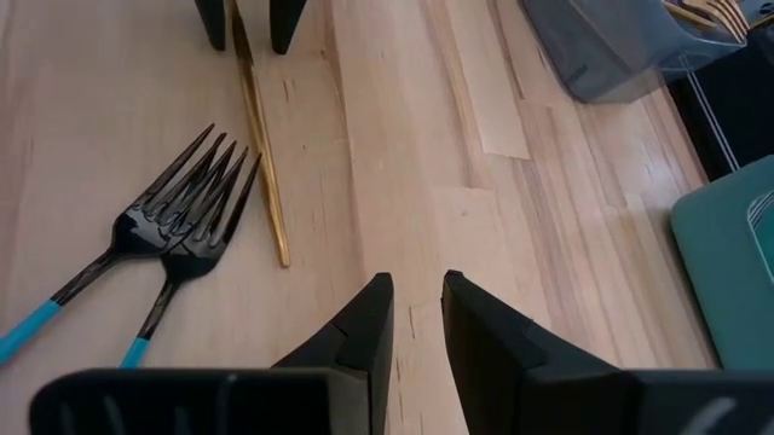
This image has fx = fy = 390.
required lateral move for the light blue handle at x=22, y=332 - left
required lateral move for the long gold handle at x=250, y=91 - left
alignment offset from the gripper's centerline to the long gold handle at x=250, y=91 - left: 7.5 cm, up: 4.8 cm
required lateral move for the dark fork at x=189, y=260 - left
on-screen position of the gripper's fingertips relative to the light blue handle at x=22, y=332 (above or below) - above
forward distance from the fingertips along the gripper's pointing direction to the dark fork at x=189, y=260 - 3.6 cm
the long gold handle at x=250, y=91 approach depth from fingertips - 10.1 cm
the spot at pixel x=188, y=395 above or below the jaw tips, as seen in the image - below
